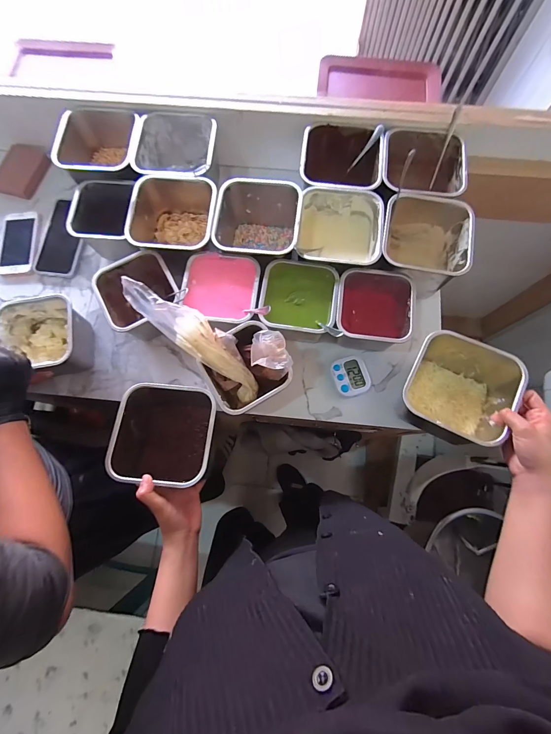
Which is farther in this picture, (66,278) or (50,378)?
(66,278)

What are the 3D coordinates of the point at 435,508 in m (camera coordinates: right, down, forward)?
(0.541, 0.479, 1.075)

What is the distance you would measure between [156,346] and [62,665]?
83.5 cm

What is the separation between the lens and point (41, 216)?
645mm

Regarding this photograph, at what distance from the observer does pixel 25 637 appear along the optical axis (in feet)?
0.874

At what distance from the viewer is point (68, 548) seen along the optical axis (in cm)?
34.8

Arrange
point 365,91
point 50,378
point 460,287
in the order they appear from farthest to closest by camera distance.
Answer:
point 460,287 → point 365,91 → point 50,378

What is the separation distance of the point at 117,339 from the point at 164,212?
260 mm

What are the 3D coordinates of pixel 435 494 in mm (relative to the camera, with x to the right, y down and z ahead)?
(545, 434, 1083)

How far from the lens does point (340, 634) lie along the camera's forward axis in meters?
0.194

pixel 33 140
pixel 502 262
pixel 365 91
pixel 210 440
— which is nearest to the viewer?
pixel 210 440

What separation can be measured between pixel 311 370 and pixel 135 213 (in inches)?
15.89

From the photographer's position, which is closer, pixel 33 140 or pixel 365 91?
pixel 33 140

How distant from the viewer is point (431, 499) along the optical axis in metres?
1.087

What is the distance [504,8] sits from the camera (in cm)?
104.2

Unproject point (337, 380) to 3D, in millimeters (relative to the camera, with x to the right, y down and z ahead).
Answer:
(105, 23, 537)

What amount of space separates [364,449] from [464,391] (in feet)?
2.807

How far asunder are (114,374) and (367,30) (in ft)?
4.892

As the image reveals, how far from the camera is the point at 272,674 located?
7.23 inches

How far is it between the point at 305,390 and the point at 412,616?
371 millimetres

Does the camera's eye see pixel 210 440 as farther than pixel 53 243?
No

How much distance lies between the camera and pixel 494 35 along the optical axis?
1.108m

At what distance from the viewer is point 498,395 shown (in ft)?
1.684
